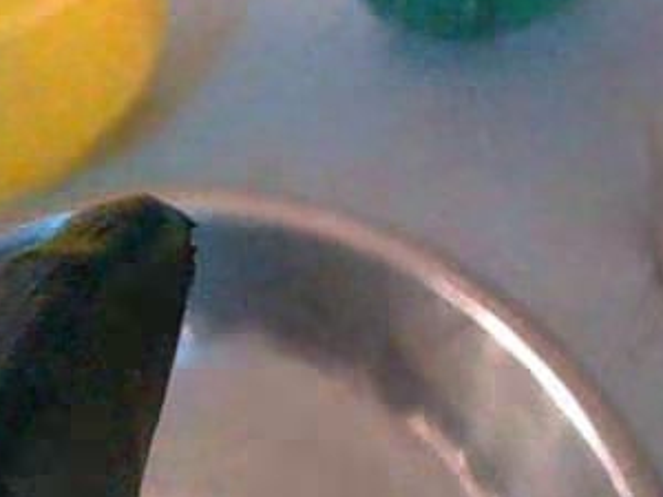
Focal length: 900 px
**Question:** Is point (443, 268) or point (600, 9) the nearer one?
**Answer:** point (443, 268)

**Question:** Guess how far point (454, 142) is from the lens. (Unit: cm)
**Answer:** 20.7cm

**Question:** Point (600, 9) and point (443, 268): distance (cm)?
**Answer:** 12.3cm

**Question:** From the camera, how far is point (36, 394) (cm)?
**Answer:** 6.6cm

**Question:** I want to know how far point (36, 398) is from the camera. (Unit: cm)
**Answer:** 6.6cm

